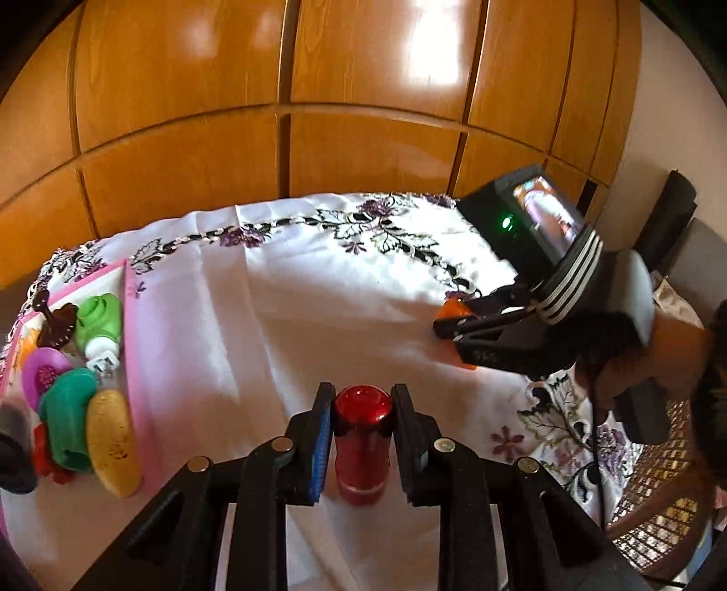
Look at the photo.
the red cylinder distance from lens (cm):
10
pixel of the pink tray:
(130, 345)
white embroidered cloth pixel:
(291, 328)
